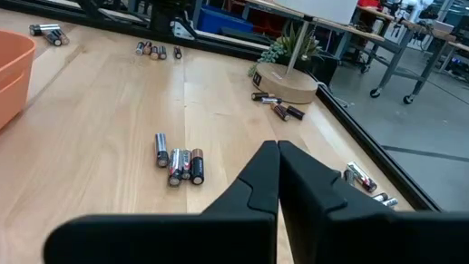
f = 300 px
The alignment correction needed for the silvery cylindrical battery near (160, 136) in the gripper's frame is 11.6 cm left and 10.6 cm down.
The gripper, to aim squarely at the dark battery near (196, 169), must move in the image down.
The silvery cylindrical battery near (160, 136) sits 26.9 cm from the gripper's fingertips.
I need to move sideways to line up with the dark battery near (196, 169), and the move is 6.7 cm left.
